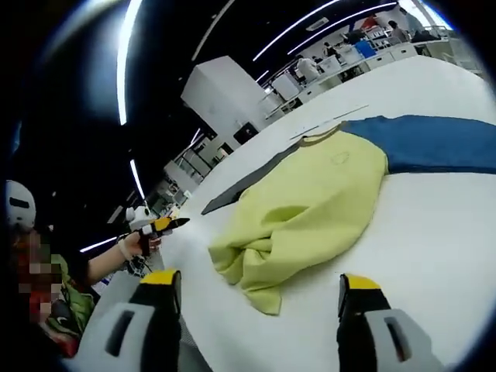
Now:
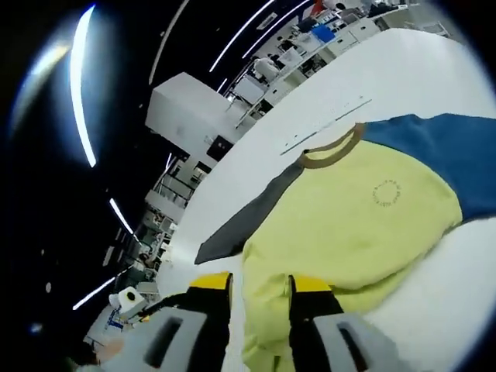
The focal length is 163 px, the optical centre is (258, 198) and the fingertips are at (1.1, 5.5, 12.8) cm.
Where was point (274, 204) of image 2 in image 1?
[272, 168]
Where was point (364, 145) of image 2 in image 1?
[340, 133]
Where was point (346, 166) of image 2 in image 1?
[323, 145]
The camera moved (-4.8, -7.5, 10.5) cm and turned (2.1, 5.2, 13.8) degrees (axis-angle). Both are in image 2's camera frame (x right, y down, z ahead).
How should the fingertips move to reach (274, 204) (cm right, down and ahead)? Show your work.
In image 1: (272, 168)
Lens distortion: small
With the camera's turn undone = (272, 168) rotated by (-2.1, -5.2, -13.8) degrees = (250, 173)
Shift in y = 173 − 204 = -31 px
Pixels from centre = 173 − 198 = -25 px
Depth = (focal length × move down − pixels from centre × move ahead) ÷ shift = (163 × (-7.5) − (-25) × 10.5) ÷ (-31) = (-1222.5 − (-262.5)) ÷ (-31) = -960 ÷ (-31) = 31.0 cm
Right of the camera ≈ 3.1 cm
Down from the camera ≈ 1.3 cm
From the fingertips = (right, down, depth) − fingertips = (3.1, 1.3, 31.0) − (1.1, 5.5, 12.8) = (2.0, -4.2, 18.2) cm
Would the fingertips close on that exact spot? no
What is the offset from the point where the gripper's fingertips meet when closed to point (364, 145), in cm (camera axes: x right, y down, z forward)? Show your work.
In image 1: (340, 133)
Lens distortion: too large to triangulate
Estimated depth ≈ 18.9 cm
Right of the camera ≈ 15.2 cm
Down from the camera ≈ -7.6 cm
From the fingertips = (right, down, depth) − fingertips = (15.2, -7.6, 18.9) − (1.1, 5.5, 12.8) = (14.1, -13.1, 6.1) cm
Would the fingertips close on that exact spot? no
